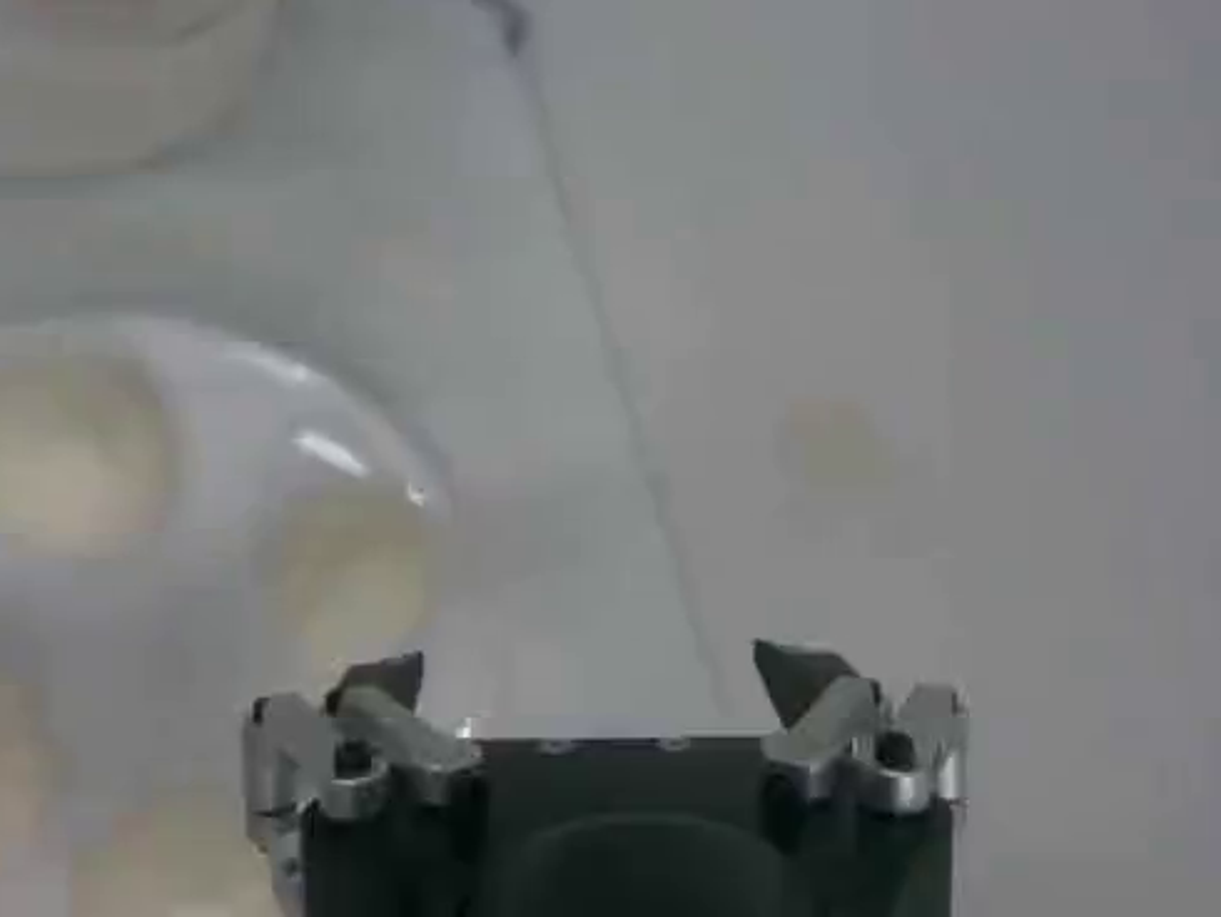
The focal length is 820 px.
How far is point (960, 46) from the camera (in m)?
0.35
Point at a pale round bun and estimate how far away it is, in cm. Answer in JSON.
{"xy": [66, 447], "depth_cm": 34.9}
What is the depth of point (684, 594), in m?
0.53
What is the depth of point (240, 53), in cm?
46.1
